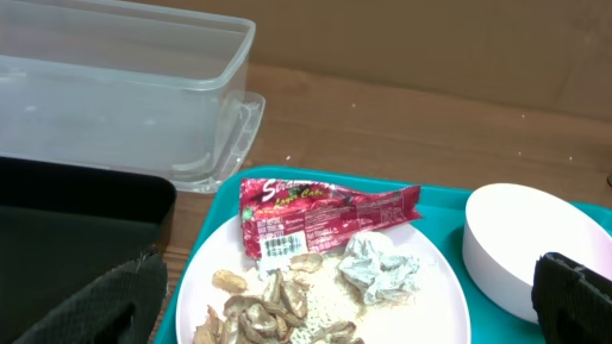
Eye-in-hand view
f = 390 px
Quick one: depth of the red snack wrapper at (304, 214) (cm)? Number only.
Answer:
28.4
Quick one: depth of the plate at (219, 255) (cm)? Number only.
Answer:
27.3
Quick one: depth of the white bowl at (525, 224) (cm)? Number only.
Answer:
34.9
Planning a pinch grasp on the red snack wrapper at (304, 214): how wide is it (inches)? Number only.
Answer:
1.9
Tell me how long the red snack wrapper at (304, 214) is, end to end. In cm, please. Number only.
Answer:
13.5
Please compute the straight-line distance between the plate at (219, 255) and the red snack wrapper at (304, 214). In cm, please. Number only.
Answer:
6.5
